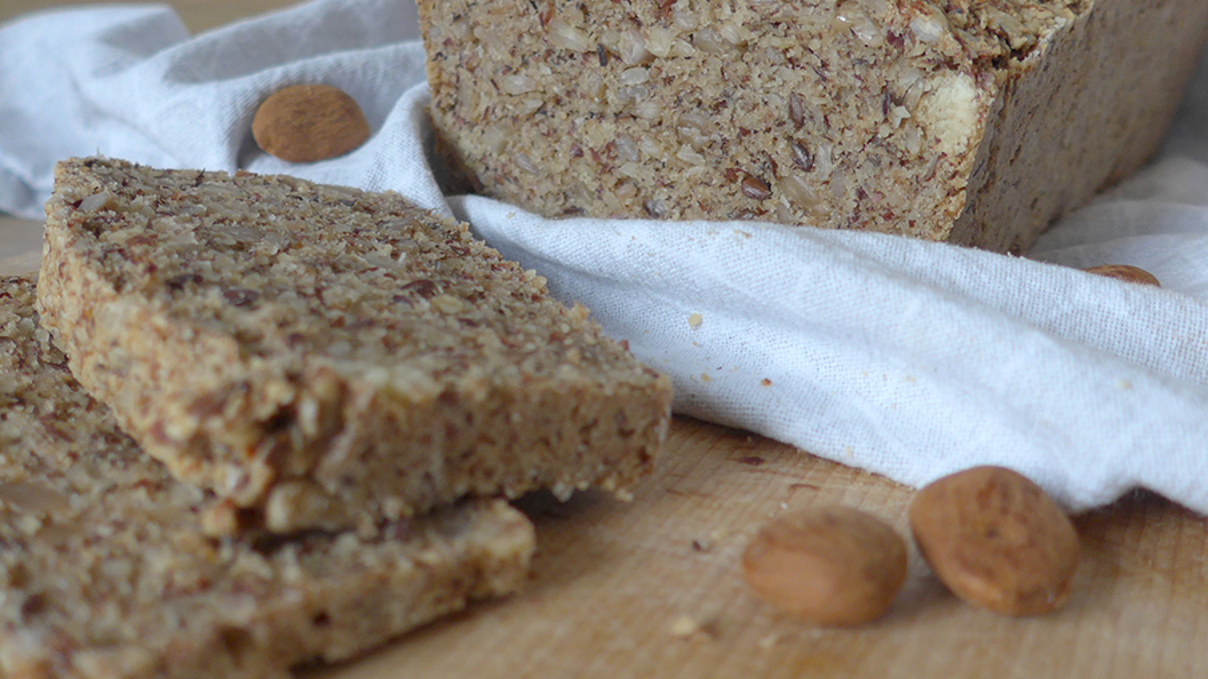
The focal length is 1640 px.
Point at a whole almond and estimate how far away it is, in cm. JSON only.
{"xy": [996, 540], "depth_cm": 20.5}
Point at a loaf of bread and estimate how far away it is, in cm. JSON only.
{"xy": [804, 44], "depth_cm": 25.6}
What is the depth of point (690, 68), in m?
0.27
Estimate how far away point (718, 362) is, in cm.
25.2
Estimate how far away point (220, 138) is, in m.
0.32
